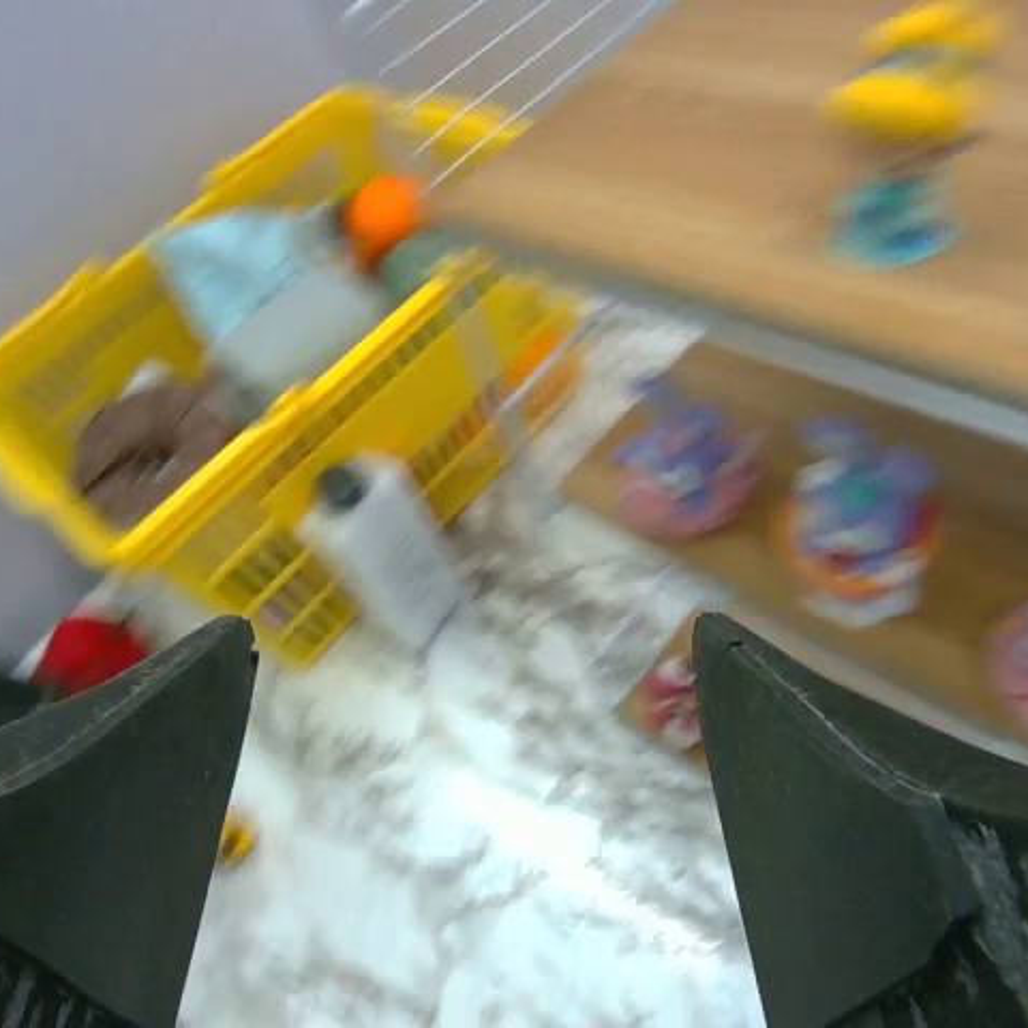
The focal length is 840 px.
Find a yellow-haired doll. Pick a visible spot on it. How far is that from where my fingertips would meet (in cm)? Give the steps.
Where the fingertips would meet: pixel (470, 630), depth ~ 14.9 cm
Yellow-haired doll: pixel (911, 112), depth ~ 17.7 cm
Ahead = object depth - fingertip depth = 17.7 - 14.9 = 2.8 cm
Right of the fingertips ~ 9.3 cm
Down from the fingertips ~ -10.6 cm
Distance = sqrt(ahead**2 + right**2 + down**2) = sqrt(2.8**2 + 9.3**2 + (-10.6)**2) = 14.4 cm
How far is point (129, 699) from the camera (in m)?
0.102
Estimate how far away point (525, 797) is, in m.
0.587
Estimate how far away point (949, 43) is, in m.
0.177
